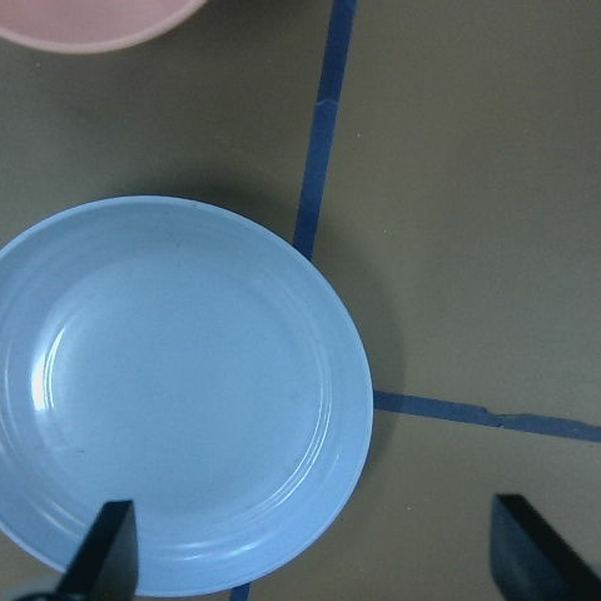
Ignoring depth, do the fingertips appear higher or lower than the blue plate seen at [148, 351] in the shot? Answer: Lower.
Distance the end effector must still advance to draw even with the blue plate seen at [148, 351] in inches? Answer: 4.9 in.
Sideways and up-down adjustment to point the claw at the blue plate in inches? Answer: Left by 2.8 in, up by 0.9 in.
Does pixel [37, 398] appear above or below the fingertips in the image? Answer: Above.
